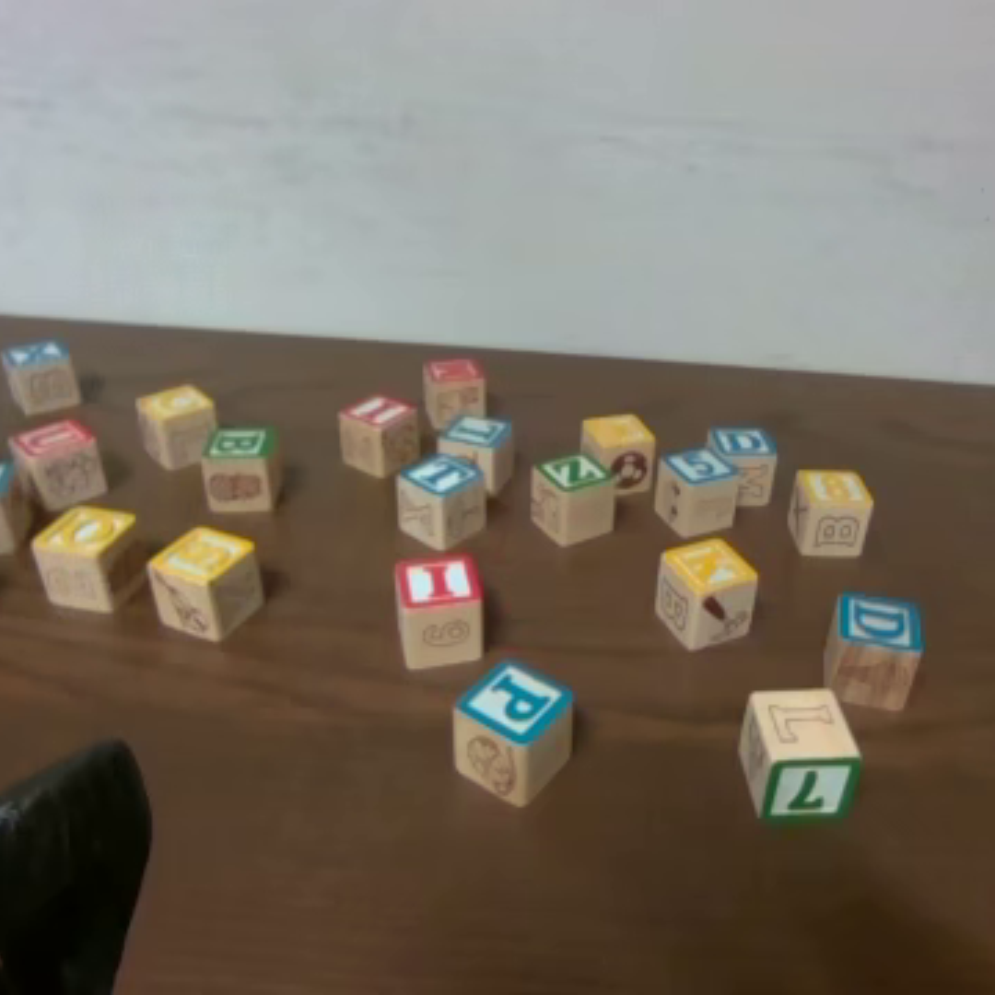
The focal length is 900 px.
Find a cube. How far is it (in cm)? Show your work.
Pixel: (518, 708)
Opposite edges: (481, 783), (543, 679)
Size in pixels = sqrt((543 - 481)**2 + (783 - 679)**2) = 121 px
Real size ~ 4.0 cm
Distance = focal length * real size / size in pixels = 900 * 4.0 / 121 = 29.8 cm
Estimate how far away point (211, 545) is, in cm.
35.8
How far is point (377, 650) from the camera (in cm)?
35.6
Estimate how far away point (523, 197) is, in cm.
56.8
